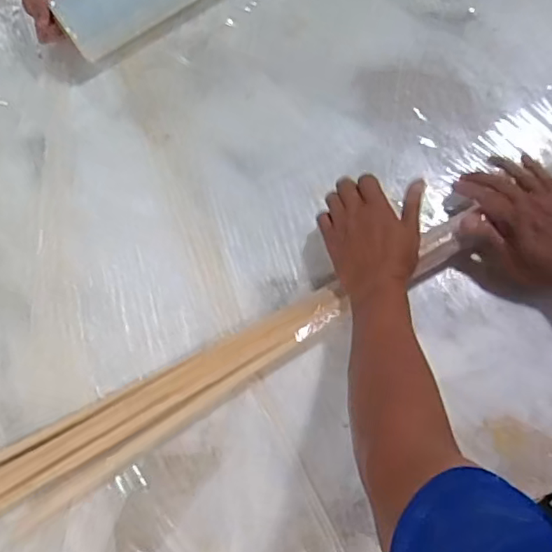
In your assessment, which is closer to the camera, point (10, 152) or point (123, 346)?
point (123, 346)

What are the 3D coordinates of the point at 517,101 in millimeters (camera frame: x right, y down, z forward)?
(331, -240, 732)

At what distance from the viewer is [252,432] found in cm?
67.2

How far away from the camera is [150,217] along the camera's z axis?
73.7cm

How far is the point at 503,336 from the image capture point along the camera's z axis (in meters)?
0.649

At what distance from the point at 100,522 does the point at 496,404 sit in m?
0.459

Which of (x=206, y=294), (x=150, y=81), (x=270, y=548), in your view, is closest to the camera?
(x=270, y=548)

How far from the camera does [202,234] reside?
2.388ft

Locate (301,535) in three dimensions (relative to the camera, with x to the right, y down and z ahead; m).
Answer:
(0.029, 0.280, 0.636)

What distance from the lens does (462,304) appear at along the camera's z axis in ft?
2.183

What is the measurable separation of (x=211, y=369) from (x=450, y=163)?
398 millimetres

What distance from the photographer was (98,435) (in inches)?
25.78

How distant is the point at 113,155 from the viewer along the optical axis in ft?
2.537

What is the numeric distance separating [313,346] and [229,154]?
0.925 feet

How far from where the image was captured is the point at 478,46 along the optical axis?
75.6cm

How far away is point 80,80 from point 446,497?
0.745 meters

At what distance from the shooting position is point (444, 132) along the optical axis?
73.1 centimetres

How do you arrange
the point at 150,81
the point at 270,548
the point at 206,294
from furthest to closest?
the point at 150,81, the point at 206,294, the point at 270,548

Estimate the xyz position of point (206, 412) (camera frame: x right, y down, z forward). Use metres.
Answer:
(-0.079, 0.156, 0.675)

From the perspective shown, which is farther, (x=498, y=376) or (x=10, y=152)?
(x=10, y=152)

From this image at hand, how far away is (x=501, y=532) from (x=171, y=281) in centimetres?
51.0

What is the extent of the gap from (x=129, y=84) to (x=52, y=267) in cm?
28.1
